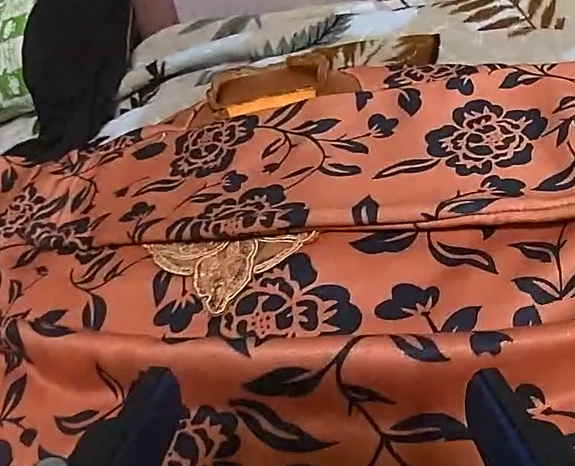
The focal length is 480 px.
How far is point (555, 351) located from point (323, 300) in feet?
0.357

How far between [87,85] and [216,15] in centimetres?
18.3

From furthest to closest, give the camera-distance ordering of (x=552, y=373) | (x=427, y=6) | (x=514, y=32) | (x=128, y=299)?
1. (x=427, y=6)
2. (x=514, y=32)
3. (x=128, y=299)
4. (x=552, y=373)

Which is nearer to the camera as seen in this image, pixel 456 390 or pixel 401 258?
pixel 456 390

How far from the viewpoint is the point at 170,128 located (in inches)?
15.87

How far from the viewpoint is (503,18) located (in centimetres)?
39.0

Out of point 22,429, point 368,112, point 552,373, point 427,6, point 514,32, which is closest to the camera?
point 552,373

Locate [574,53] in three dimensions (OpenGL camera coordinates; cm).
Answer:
(23.9, 15.4, -32.8)

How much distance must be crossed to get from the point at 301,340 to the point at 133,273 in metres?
0.143

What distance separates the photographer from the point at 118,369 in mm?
195

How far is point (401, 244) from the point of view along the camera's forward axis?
23.2 cm

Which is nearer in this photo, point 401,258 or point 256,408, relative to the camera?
point 256,408

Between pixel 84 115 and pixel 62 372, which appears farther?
pixel 84 115

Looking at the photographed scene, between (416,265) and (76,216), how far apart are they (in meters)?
0.260

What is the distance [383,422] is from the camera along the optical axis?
16.6cm

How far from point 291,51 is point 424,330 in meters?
0.354

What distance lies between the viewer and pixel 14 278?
308 mm

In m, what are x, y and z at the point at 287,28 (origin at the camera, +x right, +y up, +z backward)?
(-0.003, 0.219, -0.476)

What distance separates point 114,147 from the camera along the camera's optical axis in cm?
42.1

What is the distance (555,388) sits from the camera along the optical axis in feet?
0.487

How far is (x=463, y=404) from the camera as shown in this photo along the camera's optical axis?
0.516 feet

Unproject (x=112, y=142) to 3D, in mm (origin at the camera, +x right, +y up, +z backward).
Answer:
(-166, 86, -425)

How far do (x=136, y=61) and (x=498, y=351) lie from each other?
0.563 m
